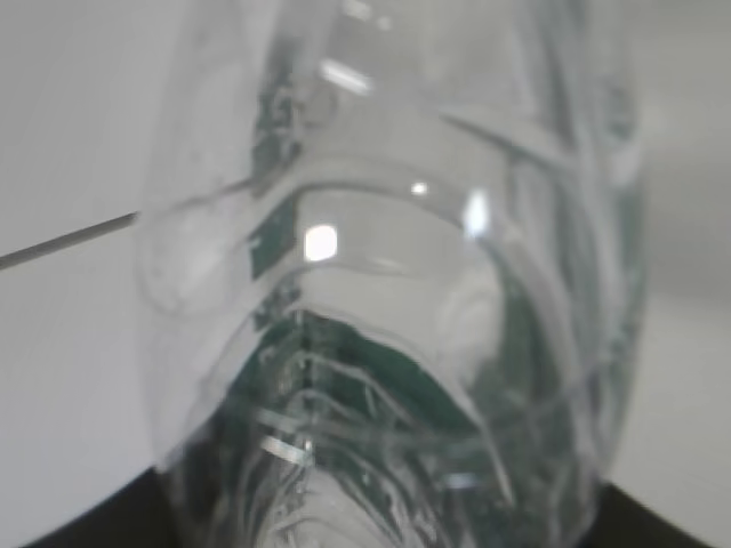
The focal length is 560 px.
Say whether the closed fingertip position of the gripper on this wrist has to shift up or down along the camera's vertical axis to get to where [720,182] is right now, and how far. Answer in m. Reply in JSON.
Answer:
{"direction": "up", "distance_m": 0.057}

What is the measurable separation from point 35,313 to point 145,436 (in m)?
0.119

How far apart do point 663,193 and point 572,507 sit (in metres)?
0.174

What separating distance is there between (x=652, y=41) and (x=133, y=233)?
0.324 m

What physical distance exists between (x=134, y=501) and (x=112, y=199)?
337 millimetres

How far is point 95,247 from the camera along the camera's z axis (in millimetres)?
371

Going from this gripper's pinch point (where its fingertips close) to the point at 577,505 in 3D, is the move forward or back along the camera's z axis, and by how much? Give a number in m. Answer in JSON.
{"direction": "back", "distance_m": 0.045}

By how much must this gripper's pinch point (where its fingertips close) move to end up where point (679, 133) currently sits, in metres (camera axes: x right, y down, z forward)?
(0.110, -0.075, 0.082)

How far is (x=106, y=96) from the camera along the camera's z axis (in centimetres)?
36.3

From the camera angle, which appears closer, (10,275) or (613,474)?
(613,474)

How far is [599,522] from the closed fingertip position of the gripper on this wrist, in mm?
56

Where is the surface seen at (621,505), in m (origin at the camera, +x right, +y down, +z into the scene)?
(0.034, 0.033, 0.076)

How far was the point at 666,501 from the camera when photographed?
10.53 inches

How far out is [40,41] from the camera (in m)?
0.336

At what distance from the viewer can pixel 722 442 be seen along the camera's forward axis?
234 mm

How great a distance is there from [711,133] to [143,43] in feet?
1.094

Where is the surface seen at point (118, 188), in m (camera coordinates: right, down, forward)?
(-0.164, -0.044, 0.374)

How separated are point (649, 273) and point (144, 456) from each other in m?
0.357

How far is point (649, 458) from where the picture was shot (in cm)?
26.6

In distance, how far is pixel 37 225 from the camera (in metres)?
0.347

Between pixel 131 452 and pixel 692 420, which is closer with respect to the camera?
pixel 692 420

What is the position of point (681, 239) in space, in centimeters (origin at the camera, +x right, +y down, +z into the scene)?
(12.0, -0.6, 21.6)

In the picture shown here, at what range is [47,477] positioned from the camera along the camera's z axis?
0.372 meters

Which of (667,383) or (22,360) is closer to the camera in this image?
(667,383)

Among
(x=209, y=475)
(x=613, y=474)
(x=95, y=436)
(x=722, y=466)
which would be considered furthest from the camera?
(x=95, y=436)

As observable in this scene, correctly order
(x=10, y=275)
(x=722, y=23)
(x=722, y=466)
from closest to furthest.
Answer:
(x=722, y=23) → (x=722, y=466) → (x=10, y=275)

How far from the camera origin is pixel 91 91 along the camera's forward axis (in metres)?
0.357
